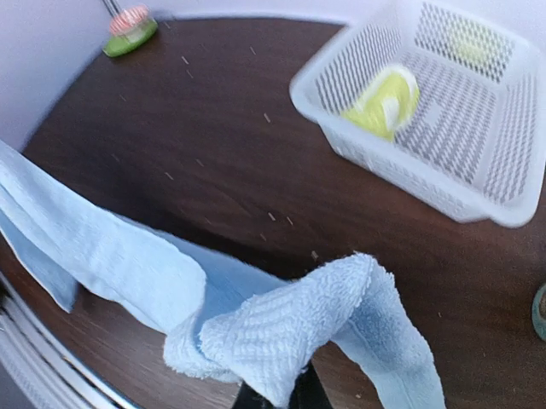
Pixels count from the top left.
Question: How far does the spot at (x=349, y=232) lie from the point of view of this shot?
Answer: 310 mm

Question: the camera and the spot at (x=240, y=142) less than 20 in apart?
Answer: yes

